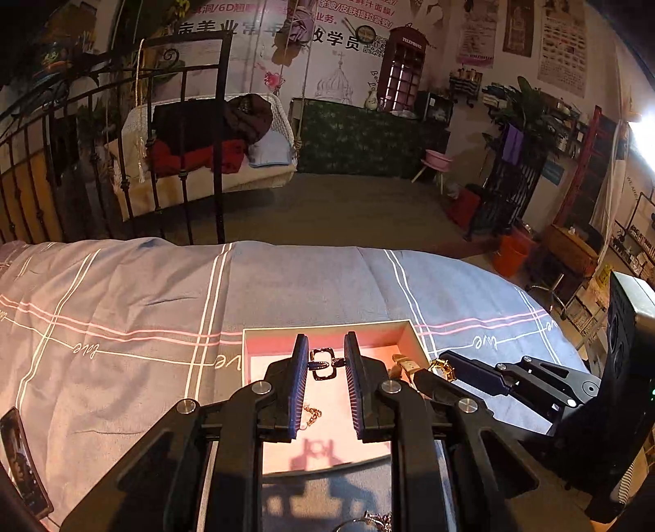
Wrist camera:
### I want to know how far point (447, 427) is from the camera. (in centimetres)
6.2 cm.

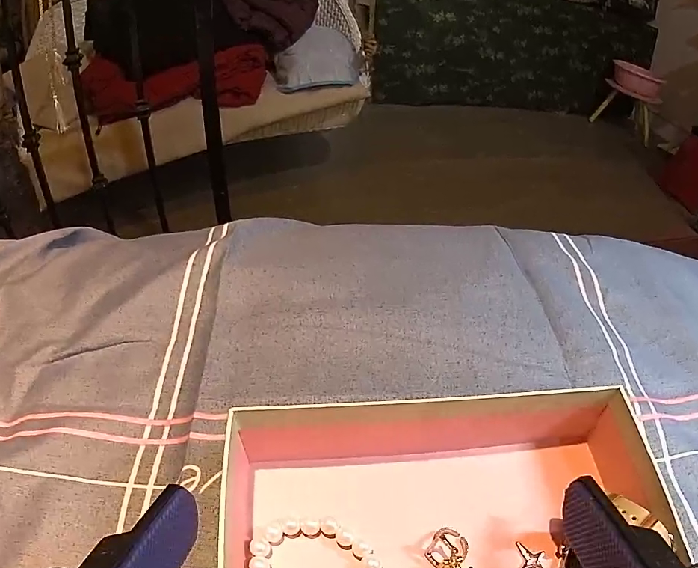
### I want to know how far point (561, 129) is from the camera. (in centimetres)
219.5 cm.

